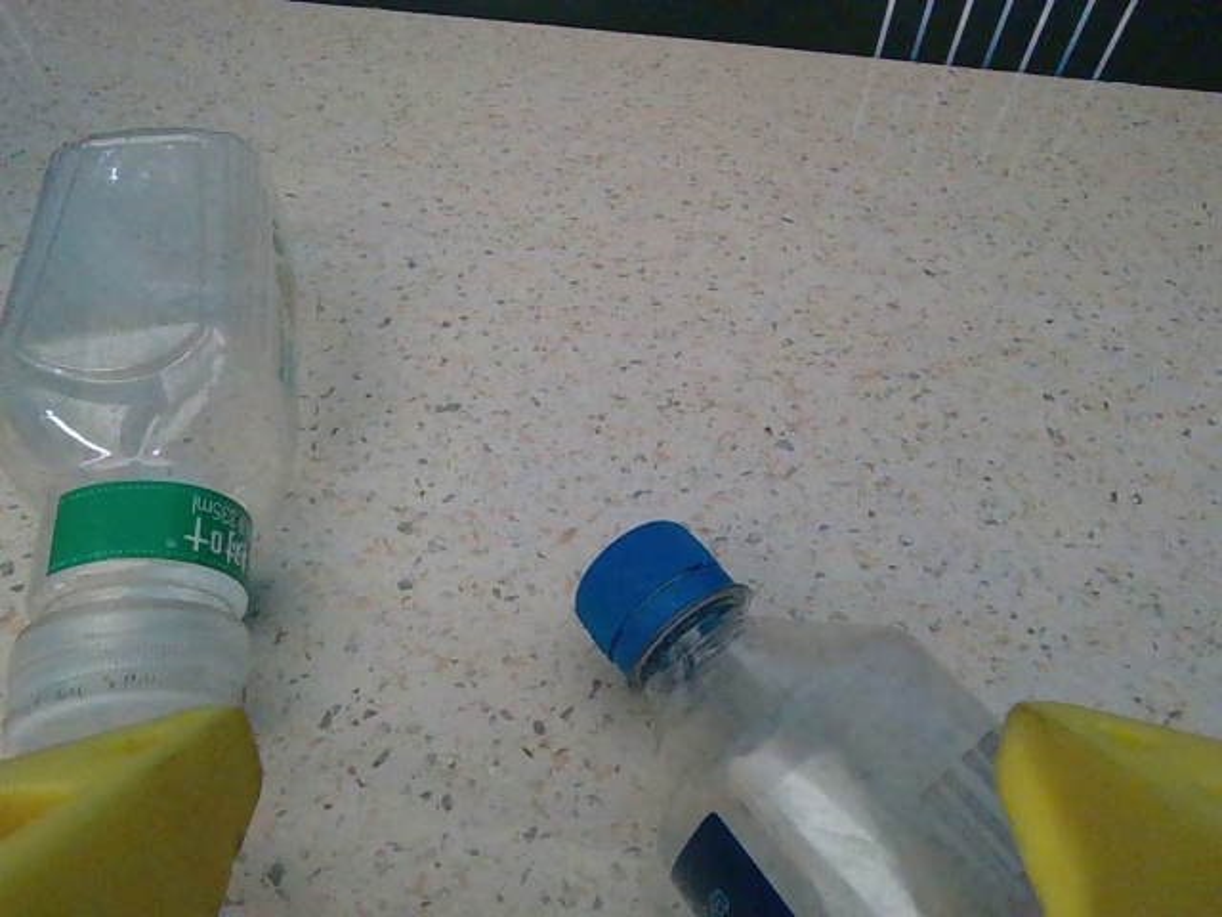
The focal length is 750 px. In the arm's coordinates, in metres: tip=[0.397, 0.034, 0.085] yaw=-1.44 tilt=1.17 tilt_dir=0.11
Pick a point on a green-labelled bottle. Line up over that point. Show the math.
Green-labelled bottle: pixel (144, 423)
Spot straight below the gripper: (609, 877)
Gap right in the image ≈ -0.102 m
Gap up in the image ≈ 0.076 m
Image right, in the arm's axes = (cos(yaw), sin(yaw)) = (cos(-1.44), sin(-1.44)) = (0.130, -0.991)
Image up, in the arm's axes = (-sin(yaw), cos(yaw)) = (0.991, 0.130)
Move = gap right × image right + gap up × image up = -0.102 × (0.130, -0.991) + 0.076 × (0.991, 0.130) = (0.062, 0.111) m
Goal = tip + move = (0.397, 0.034) + (0.062, 0.111) = (0.459, 0.145) m
Length of the move = √(0.062² + 0.111²) = 0.127 m
Already lined up (within 0.02 m)? 0.127 ≥ 0.02, so no
